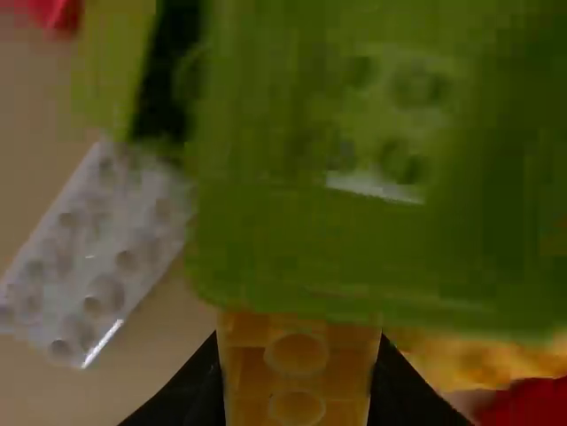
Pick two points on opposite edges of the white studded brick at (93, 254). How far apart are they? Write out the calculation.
Actual size ≈ 3.5 cm
Opposite edges: (42, 219), (147, 292)
Apparent size = √((147 − 42)² + (292 − 219)²) = 128 px
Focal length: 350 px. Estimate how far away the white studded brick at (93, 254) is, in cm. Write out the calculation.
Depth = focal length × actual size / apparent size = 350 × 3.5 / 128 = 9.6 cm
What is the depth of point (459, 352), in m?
0.104
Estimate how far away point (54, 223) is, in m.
0.095
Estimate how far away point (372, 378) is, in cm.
7.0
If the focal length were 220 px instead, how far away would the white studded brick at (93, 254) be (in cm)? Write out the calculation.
Depth = focal length × actual size / apparent size = 220 × 3.5 / 128 = 6.0 cm
